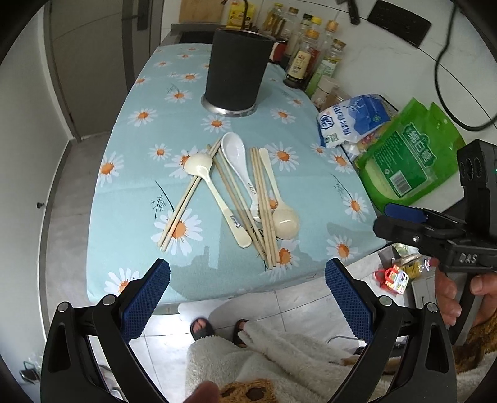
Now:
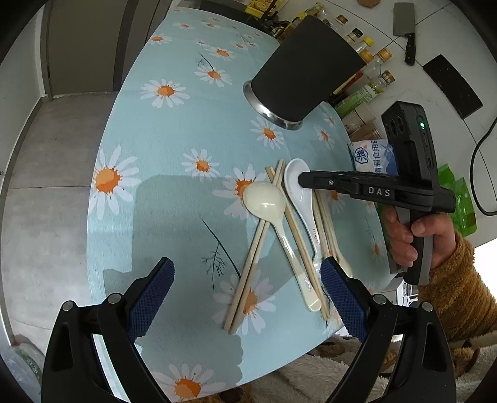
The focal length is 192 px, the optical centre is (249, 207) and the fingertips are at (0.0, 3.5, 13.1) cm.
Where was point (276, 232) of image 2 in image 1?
[206, 183]
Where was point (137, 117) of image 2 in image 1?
[125, 135]
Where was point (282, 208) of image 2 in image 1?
[209, 166]
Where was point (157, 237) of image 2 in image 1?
[126, 192]
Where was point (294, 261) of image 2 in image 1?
[221, 203]
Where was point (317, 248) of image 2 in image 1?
[253, 196]
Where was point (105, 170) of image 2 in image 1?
[106, 164]
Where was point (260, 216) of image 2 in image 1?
[193, 174]
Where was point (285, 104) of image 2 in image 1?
[231, 100]
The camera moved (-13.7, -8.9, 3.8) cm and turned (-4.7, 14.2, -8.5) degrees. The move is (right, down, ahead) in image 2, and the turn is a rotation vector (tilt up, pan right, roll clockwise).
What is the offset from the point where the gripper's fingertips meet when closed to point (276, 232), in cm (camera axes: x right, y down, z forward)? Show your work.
Same point in image 1: (206, 183)
Lens distortion: small
With the camera's turn undone = (206, 183) rotated by (4.7, -14.2, 8.5) degrees = (157, 153)
Shift in x = 157 - 276 = -119 px
Pixels from centre = 157 - 249 = -92 px
Depth = (focal length × move right - pixels from centre × move ahead) / shift = (192 × (-13.7) - (-92) × 3.8) / (-119) = (-2630.4 - (-349.6)) / (-119) = -2280.8 / (-119) = 19.2 cm
Right of the camera = (x - centre x) × depth / focal length = (276 - 249) × 19.2 / 192 = 2.7 cm
Down from the camera = (y - centre y) × depth / focal length = (232 - 207) × 19.2 / 192 = 2.5 cm
Offset = (right, down, depth) - fingertips = (2.7, 2.5, 19.2) - (0.0, 3.5, 13.1) = (2.7, -1.0, 6.1) cm
Between the fingers? no
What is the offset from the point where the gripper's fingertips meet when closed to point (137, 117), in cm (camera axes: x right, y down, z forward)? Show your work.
Same point in image 1: (125, 135)
Lens distortion: too large to triangulate
Depth ≈ 15.7 cm
Right of the camera ≈ -11.5 cm
Down from the camera ≈ -9.2 cm
Offset = (right, down, depth) - fingertips = (-11.5, -9.2, 15.7) - (0.0, 3.5, 13.1) = (-11.5, -12.7, 2.6) cm
Between the fingers? no
